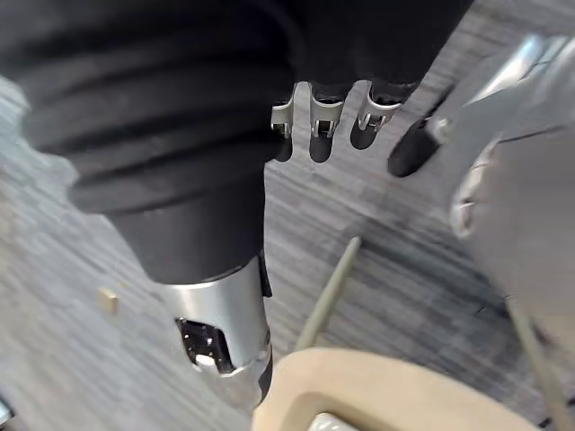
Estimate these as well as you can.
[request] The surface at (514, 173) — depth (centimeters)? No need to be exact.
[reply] 14 cm
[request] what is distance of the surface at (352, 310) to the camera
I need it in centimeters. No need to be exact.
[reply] 73 cm
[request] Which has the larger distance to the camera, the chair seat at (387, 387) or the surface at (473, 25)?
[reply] the surface at (473, 25)
